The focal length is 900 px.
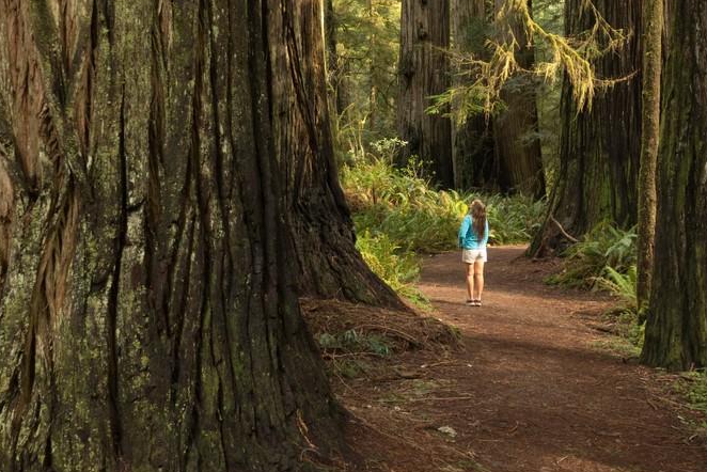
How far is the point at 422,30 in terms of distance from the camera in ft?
58.8

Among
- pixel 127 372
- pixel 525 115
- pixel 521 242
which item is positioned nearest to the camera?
pixel 127 372

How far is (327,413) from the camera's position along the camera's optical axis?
13.4ft

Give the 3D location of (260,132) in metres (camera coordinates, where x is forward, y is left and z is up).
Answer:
(3.87, 0.40, 0.45)

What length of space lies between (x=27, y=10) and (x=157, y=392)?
156 centimetres

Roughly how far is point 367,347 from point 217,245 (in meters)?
2.79

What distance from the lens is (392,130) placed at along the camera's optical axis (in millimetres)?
21983

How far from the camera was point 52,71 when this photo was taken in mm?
3406

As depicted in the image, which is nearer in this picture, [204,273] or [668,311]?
[204,273]

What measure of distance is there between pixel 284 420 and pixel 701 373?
12.2 ft

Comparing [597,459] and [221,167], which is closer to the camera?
[221,167]

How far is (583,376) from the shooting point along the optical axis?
6.56 meters

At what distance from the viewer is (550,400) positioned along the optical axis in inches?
232

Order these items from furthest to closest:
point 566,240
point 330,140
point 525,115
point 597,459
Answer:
point 525,115
point 566,240
point 330,140
point 597,459

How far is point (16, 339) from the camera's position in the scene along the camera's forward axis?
3.42 metres

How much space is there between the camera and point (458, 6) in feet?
59.2

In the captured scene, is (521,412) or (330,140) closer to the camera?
(521,412)

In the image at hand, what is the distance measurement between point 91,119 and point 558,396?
149 inches

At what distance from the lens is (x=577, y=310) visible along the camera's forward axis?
9276 millimetres

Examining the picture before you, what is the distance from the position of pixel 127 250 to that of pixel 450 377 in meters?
3.16

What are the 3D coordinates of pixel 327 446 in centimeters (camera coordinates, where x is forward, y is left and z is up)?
(397, 11, -90)

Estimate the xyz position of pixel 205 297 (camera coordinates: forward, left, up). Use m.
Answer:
(3.66, 0.60, -0.24)

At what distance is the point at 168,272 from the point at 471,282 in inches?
240
